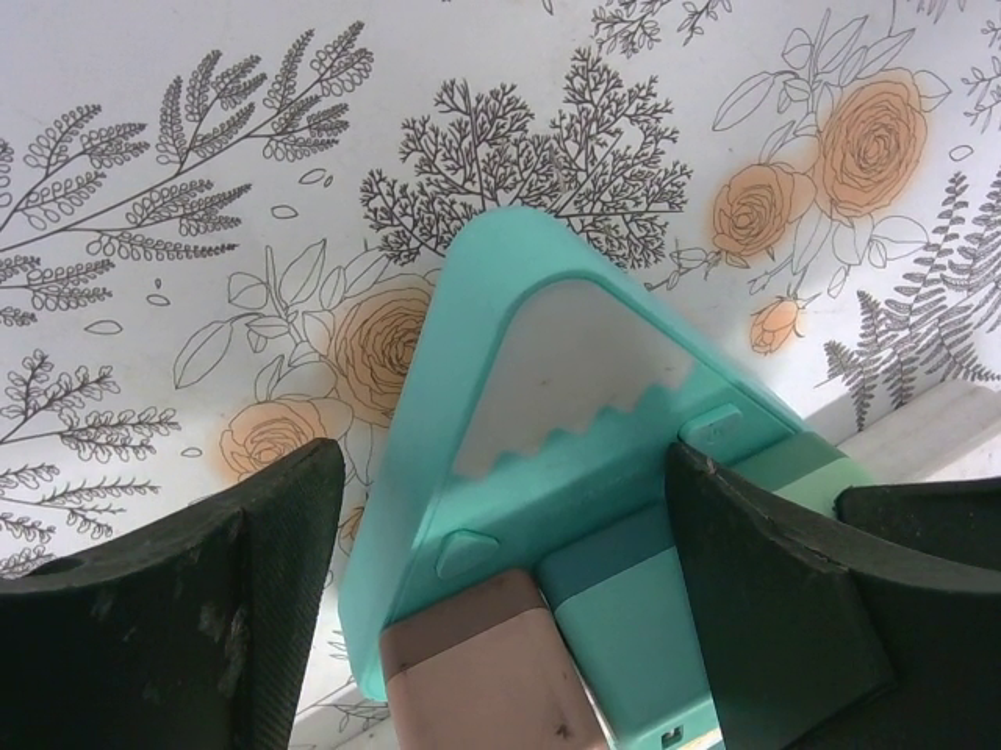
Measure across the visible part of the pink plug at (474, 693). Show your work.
Real size: about 4.0 cm
Opposite edges: (394, 725), (570, 655)
Size in pixels = sqrt((570 - 394)^2 + (725 - 655)^2) = 189 px
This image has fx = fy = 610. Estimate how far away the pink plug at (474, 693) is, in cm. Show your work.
Distance from the camera = focal length * real size / size in pixels = 610 * 4.0 / 189 = 12.9 cm
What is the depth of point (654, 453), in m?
0.144
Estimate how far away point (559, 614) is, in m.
0.139
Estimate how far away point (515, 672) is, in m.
0.130
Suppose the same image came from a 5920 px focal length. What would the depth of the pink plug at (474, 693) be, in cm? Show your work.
Distance from the camera = focal length * real size / size in pixels = 5920 * 4.0 / 189 = 125.3 cm
